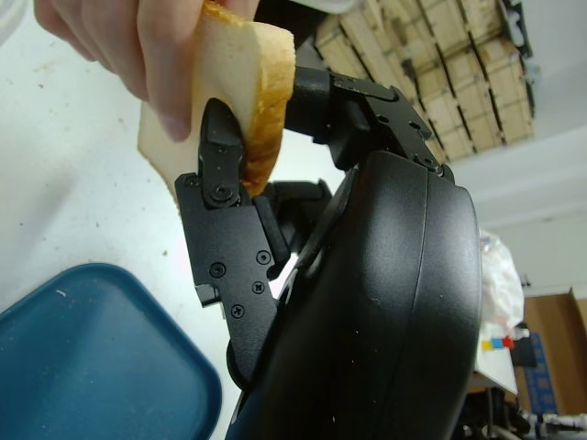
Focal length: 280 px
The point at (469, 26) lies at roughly 2.3 m from the camera.
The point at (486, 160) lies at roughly 3.2 m from the camera.
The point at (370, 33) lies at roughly 2.3 m from the camera.
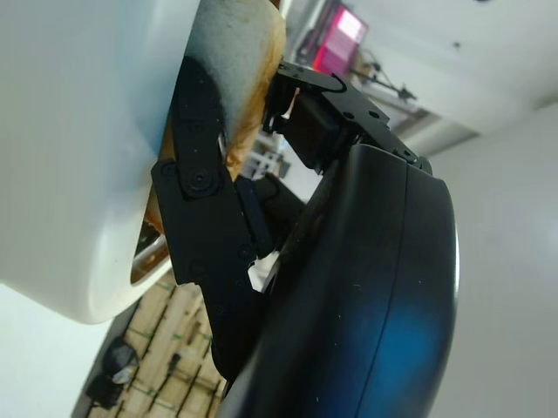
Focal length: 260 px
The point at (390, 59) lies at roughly 2.8 m from the camera.
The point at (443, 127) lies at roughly 3.5 m from the camera.
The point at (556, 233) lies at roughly 2.1 m from the camera.
